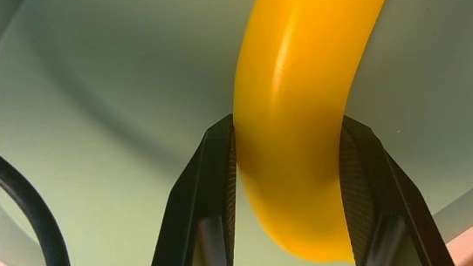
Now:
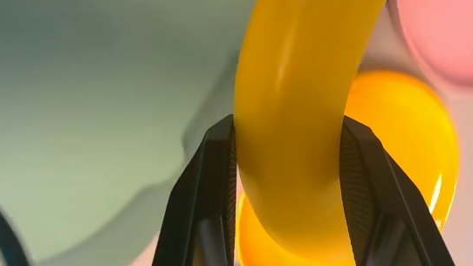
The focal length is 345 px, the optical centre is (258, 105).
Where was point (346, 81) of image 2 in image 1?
moved
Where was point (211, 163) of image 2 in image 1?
on the gripper
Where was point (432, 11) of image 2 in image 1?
out of view
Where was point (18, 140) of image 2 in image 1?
hidden
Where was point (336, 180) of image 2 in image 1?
moved
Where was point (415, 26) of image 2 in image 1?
out of view
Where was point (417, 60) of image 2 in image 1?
out of view
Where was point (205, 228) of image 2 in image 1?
on the gripper
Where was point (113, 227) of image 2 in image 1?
out of view
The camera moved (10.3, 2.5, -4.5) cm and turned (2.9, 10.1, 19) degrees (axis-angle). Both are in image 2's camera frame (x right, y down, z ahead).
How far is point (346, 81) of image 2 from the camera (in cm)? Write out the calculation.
In image 1: it moved, so can't triangulate
Depth by eye ≈ 10.6 cm
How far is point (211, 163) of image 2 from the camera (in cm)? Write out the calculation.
In image 1: it moves with the camera, so can't triangulate
Depth by eye ≈ 9.5 cm
